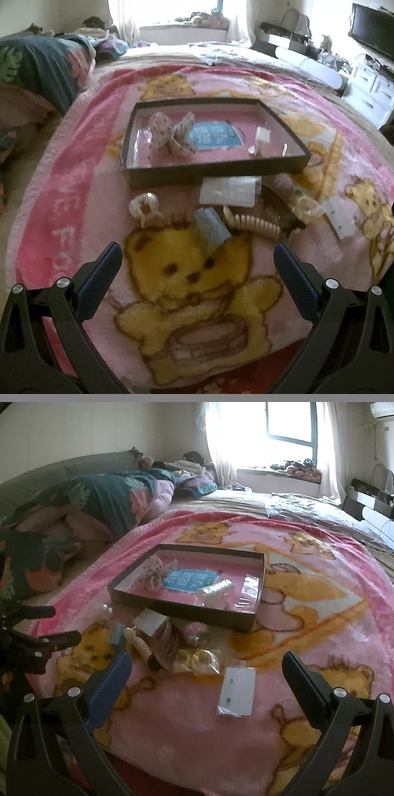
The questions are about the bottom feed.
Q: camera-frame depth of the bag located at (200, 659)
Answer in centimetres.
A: Looks like 24.0cm.
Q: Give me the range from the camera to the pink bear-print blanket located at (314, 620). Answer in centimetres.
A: I'd say 29.5cm.
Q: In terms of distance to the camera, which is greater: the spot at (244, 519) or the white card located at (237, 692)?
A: The spot at (244, 519) is farther.
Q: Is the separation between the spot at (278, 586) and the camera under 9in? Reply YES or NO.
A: NO.
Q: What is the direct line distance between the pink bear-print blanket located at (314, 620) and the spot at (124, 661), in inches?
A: approx 12.8in
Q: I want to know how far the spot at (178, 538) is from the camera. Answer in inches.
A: I'd estimate 24.8in.
